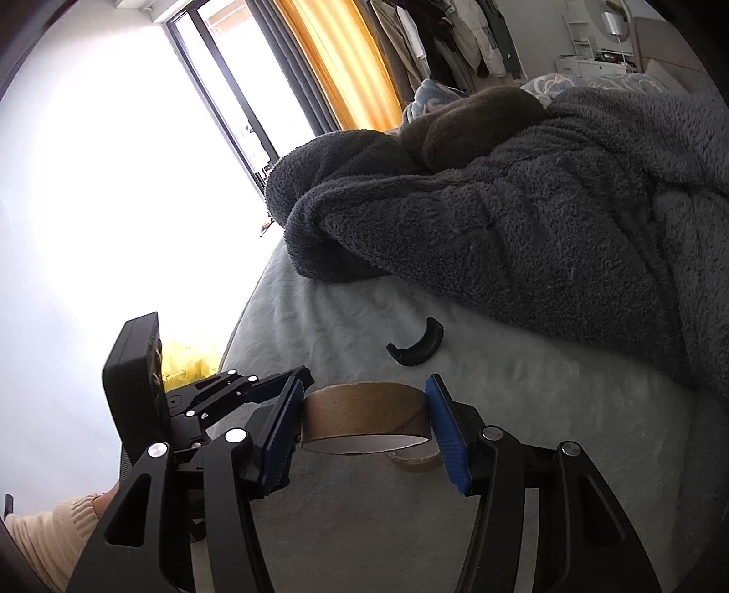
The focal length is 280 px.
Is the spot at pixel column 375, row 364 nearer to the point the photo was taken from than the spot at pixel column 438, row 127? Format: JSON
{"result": true}

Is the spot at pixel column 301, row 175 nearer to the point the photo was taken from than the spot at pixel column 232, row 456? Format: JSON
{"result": false}

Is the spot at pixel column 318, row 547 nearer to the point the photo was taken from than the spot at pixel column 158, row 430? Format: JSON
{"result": false}

